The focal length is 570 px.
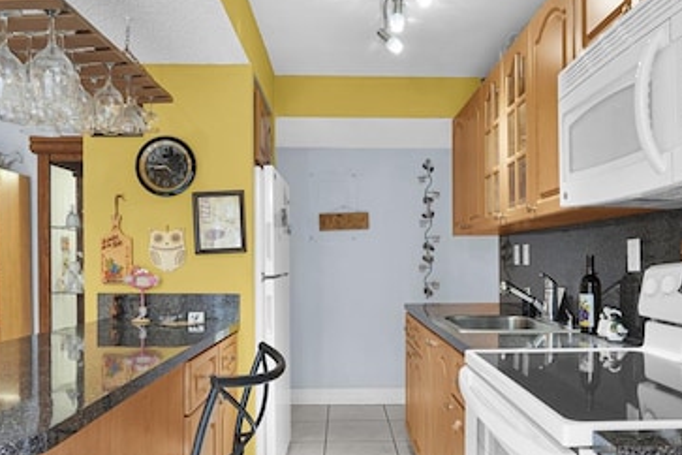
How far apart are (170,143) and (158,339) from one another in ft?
3.77

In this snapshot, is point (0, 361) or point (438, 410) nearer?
point (0, 361)

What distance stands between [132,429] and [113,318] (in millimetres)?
1177

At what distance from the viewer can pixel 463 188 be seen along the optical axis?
11.8ft

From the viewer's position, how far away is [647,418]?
1.01 m

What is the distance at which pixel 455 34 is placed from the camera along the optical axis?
338cm

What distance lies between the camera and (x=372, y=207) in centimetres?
454

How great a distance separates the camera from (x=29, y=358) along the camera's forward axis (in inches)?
66.2

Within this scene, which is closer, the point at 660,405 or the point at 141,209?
the point at 660,405

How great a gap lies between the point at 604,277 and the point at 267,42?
232cm

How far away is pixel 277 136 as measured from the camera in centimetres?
424

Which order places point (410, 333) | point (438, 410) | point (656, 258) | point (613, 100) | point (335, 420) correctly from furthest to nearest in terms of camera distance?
point (335, 420)
point (410, 333)
point (438, 410)
point (656, 258)
point (613, 100)

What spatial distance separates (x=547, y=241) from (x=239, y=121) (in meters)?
1.74

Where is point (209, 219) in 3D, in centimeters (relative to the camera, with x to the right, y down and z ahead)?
(-66, -4, 293)

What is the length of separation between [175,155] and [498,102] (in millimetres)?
1614

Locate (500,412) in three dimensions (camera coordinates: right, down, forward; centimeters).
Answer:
(36, 42, 129)

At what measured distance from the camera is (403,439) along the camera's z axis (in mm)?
3672

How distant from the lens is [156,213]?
2.95m

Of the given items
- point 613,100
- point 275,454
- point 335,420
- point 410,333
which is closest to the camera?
point 613,100

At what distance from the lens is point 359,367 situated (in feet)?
14.8

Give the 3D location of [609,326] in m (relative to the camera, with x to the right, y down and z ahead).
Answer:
(0.96, 0.36, 2.03)

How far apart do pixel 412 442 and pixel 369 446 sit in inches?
13.2
